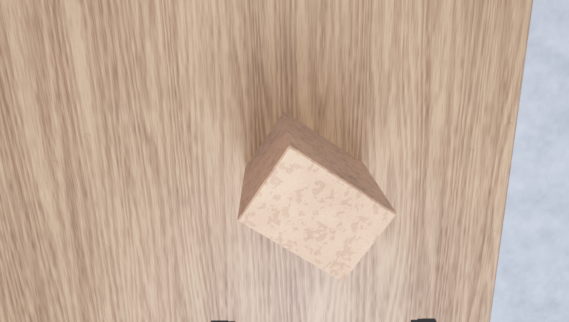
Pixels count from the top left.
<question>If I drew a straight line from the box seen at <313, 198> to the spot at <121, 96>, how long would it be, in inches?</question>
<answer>Estimated: 6 in.</answer>
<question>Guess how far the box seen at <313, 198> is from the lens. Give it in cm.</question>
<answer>22 cm or so.</answer>
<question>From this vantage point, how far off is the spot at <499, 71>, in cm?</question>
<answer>Close to 28 cm.</answer>
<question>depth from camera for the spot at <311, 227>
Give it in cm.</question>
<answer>22 cm from the camera.</answer>
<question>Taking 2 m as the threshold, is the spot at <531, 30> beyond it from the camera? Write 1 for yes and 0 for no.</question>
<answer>0</answer>
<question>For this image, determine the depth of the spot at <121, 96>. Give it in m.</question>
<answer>I'd say 0.28 m.</answer>
